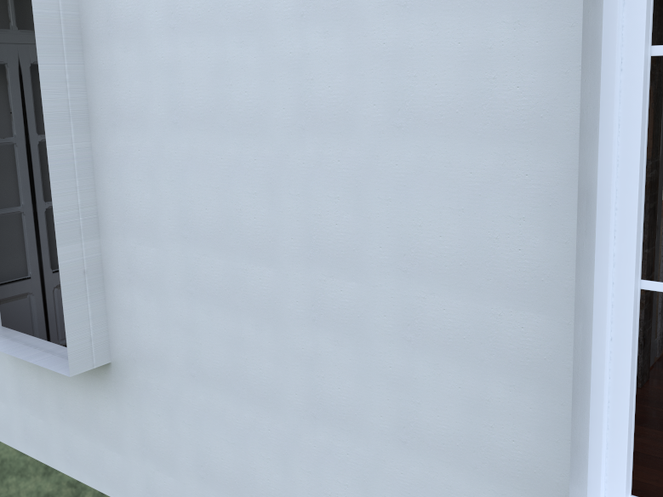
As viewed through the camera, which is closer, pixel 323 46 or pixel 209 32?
pixel 323 46

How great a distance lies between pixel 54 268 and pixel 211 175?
119 inches

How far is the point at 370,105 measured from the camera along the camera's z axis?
230 centimetres

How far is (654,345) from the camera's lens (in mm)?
4908

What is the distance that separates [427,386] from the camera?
2.37m

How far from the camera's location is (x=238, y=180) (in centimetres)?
272

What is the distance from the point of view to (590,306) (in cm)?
182

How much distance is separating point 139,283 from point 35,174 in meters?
2.02

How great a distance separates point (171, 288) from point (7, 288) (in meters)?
2.17

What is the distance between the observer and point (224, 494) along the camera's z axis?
312 cm

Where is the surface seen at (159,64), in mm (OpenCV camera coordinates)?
(-654, -702, 2869)

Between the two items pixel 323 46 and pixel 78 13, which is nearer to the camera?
pixel 323 46

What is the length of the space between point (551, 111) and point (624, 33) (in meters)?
0.31

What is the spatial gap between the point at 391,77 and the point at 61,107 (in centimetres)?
156

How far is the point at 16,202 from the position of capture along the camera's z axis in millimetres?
5115

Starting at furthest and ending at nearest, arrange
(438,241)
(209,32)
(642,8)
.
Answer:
1. (209,32)
2. (438,241)
3. (642,8)

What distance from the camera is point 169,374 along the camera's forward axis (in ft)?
10.5

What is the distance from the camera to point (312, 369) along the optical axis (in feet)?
8.75

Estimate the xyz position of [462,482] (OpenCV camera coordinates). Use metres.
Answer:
(0.41, 0.72, 2.36)

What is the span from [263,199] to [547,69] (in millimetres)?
1125

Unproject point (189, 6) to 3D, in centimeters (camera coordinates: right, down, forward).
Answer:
(-51, -87, 271)

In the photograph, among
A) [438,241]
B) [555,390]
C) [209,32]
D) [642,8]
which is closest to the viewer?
[642,8]

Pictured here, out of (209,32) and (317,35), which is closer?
(317,35)
